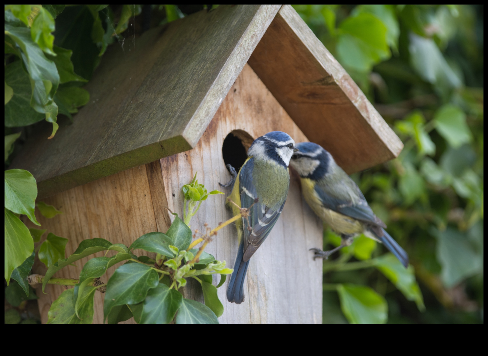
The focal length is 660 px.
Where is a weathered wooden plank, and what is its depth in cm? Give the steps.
Location: (150, 98)
Endpoints: (36, 180), (276, 5)
Apparent size = √((276 − 36)² + (180 − 5)²) = 297 px
Actual size ≈ 19.5 cm
Depth = focal length × actual size ÷ apparent size = 660 × 19.5 ÷ 297 = 43.3 cm
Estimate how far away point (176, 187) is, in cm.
41.0
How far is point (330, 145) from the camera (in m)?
0.550
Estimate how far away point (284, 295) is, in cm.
48.2
